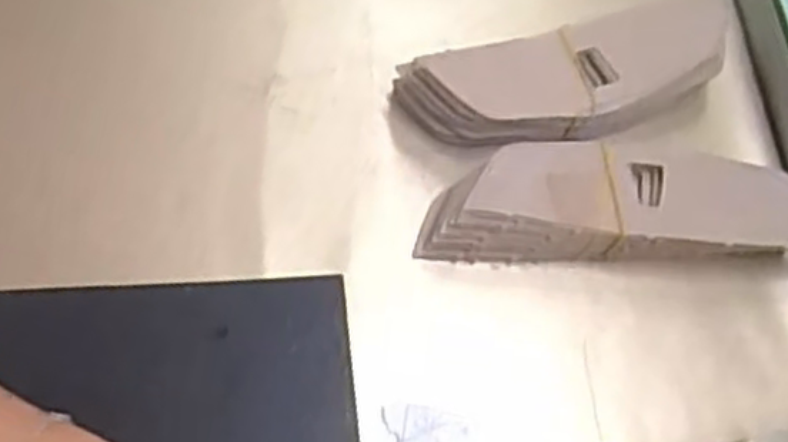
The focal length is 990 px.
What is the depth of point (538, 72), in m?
0.488
